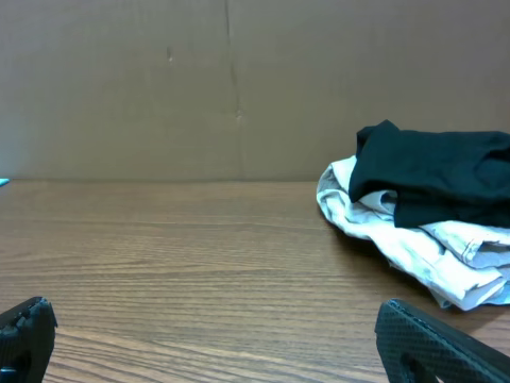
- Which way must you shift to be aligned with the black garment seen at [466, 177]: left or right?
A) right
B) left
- A)
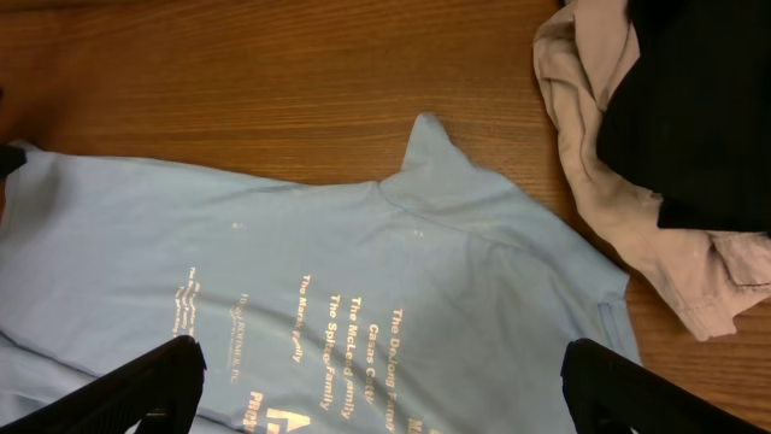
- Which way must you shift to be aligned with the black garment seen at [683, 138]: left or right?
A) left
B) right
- B)
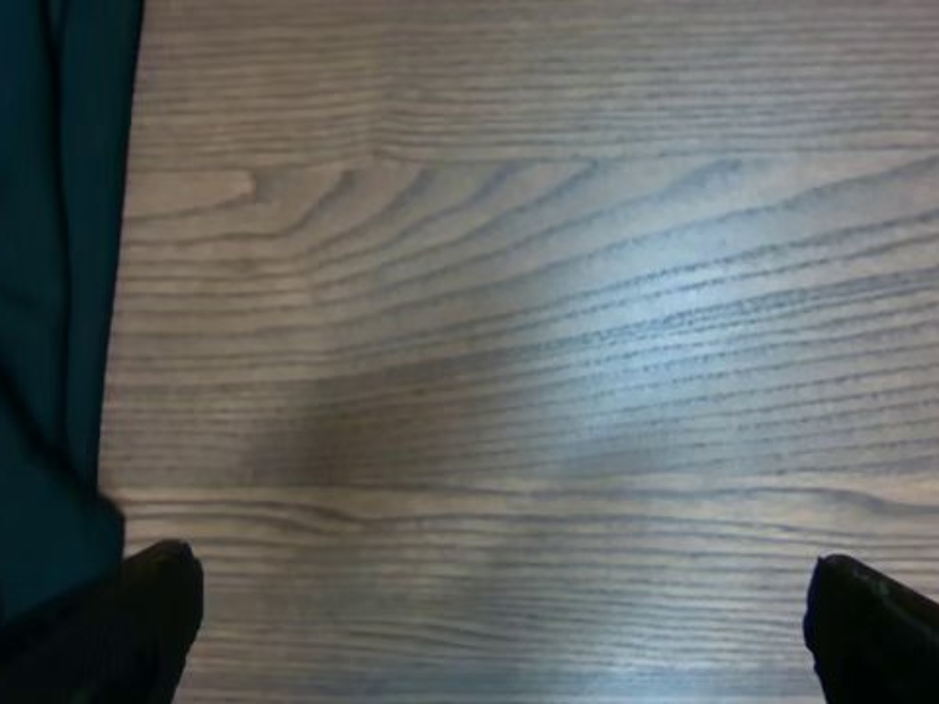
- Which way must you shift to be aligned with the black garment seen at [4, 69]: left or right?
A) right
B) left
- B)
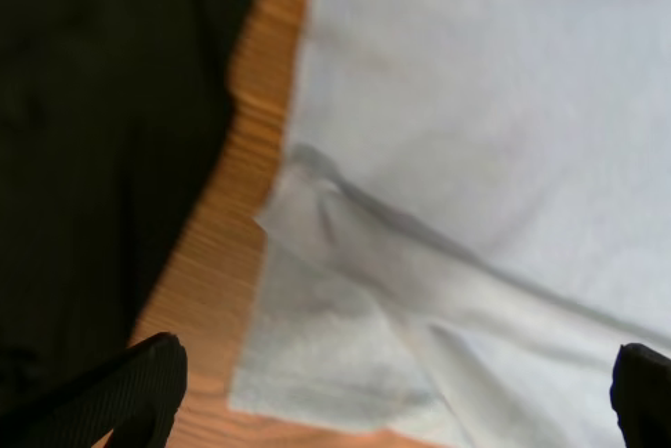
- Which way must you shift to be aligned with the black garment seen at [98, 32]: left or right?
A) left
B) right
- A)
